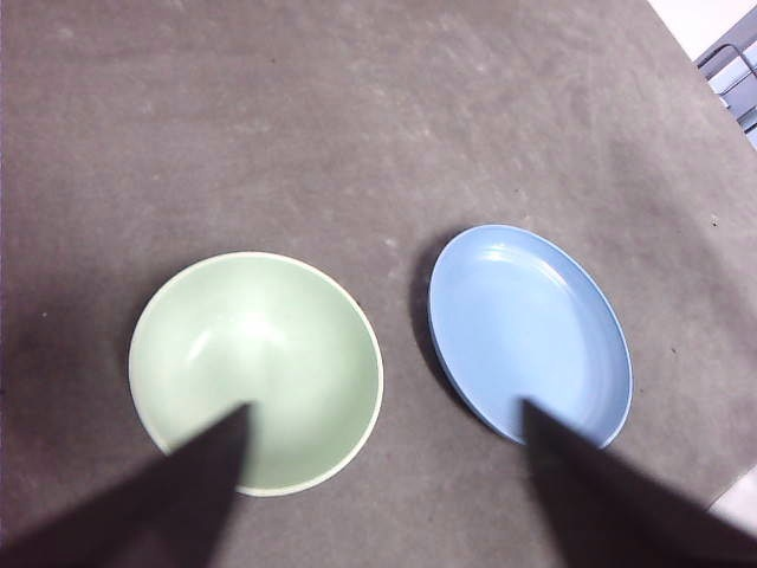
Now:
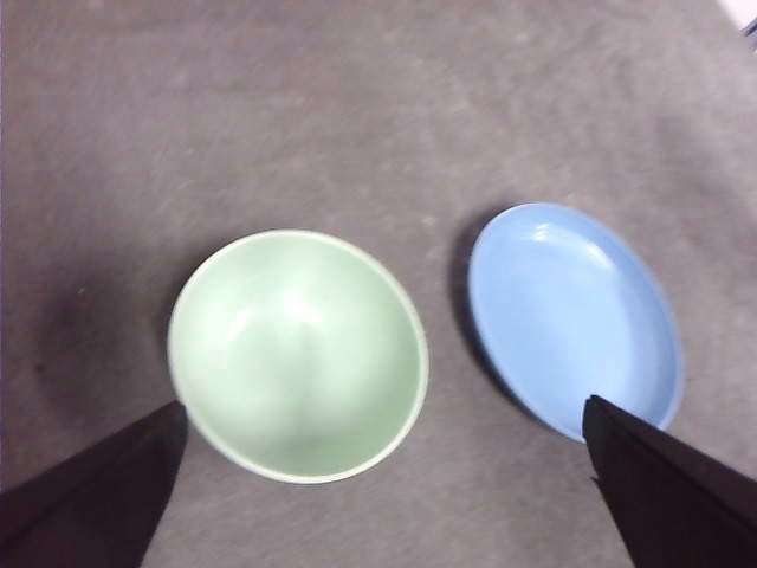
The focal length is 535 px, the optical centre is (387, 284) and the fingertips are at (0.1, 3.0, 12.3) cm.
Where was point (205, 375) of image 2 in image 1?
[165, 395]
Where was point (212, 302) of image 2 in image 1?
[173, 323]
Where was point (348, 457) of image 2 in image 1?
[306, 470]
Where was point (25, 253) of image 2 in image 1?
out of view
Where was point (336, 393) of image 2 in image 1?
[298, 411]
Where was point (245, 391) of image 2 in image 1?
[207, 410]
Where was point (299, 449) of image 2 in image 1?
[260, 464]
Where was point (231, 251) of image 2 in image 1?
[191, 273]
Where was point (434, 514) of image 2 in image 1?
[394, 526]
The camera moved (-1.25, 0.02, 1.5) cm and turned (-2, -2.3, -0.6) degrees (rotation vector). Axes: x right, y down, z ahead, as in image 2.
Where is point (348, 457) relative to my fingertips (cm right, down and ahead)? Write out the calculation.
Match in image 1: (306, 470)
Lens distortion: small
Corrected for the turn = (306, 470) rotated by (2, 2.3, 0.6) degrees = (327, 448)
Parallax in x = 327 - 348 = -21 px
Pixels from centre = 327 - 387 = -60 px
Depth = (focal length * move right - pixels from centre * move ahead) / parallax = (535 * (-1.25) - (-60) * 1.5) / (-21) = (-668.75 - (-90)) / (-21) = -578.75 / (-21) = 27.6 cm
Right of the camera = (x - centre x) * depth / focal length = (348 - 387) * 27.6 / 535 = -2.0 cm
Down from the camera = (y - centre y) * depth / focal length = (457 - 284) * 27.6 / 535 = 8.9 cm
From the fingertips = (right, down, depth) - fingertips = (-2.0, 8.9, 27.6) - (0.1, 3.0, 12.3) = (-2.1, 5.9, 15.3) cm
If I closed now, would that point be between the fingertips? no
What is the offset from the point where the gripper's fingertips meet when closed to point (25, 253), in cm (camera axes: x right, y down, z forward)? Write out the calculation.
Match in image 1: out of view, so can't triangulate
Estimated depth ≈ 29.4 cm
Right of the camera ≈ -19.7 cm
Down from the camera ≈ -1.7 cm
From the fingertips = (right, down, depth) - fingertips = (-19.7, -1.7, 29.4) - (0.1, 3.0, 12.3) = (-19.8, -4.7, 17.1) cm
If I closed now, would that point be between the fingertips? no
